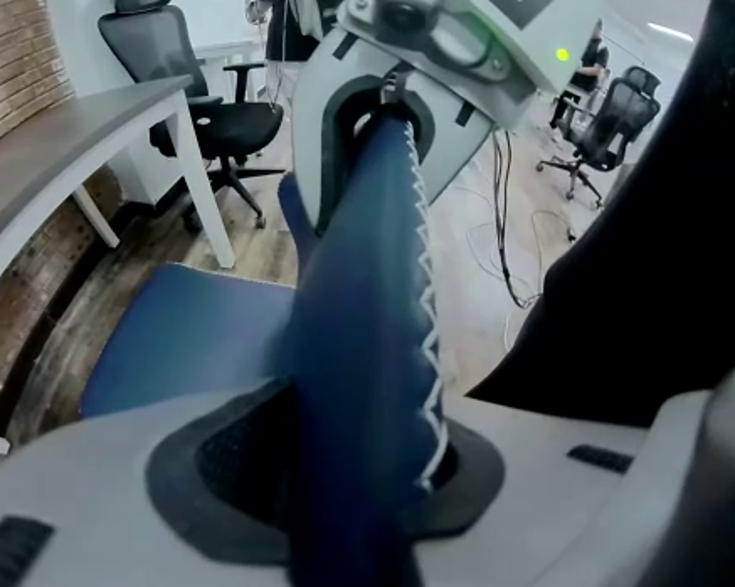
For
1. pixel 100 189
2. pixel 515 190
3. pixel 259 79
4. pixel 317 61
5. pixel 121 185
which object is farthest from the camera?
pixel 259 79

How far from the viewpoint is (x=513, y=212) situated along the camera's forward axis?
1465 millimetres

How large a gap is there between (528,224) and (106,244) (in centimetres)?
234.1

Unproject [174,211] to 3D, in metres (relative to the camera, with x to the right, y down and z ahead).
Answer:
(-1.025, -0.422, 1.057)

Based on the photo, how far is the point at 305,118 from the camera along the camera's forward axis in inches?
4.25

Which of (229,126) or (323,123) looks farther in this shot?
(229,126)

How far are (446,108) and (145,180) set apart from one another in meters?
1.39

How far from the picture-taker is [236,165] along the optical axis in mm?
1066

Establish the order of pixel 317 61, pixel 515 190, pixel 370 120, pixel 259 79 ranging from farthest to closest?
pixel 259 79 → pixel 515 190 → pixel 370 120 → pixel 317 61

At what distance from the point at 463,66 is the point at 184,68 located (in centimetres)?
134.9

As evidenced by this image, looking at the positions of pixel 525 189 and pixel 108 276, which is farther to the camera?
pixel 525 189

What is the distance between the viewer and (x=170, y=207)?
1.07m

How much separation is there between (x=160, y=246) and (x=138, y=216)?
34.3 centimetres

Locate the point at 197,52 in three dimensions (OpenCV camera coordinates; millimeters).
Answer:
(-884, -1315, 807)

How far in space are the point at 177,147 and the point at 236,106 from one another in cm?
67.8

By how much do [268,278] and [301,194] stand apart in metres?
0.90

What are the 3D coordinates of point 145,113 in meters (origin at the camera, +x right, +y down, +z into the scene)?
(-0.433, -0.354, 0.304)

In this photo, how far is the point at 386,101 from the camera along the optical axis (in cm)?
11.8

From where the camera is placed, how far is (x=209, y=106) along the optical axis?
0.56 metres

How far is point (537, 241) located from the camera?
4.411 ft

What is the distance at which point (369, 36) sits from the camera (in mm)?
82

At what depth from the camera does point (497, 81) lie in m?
0.09
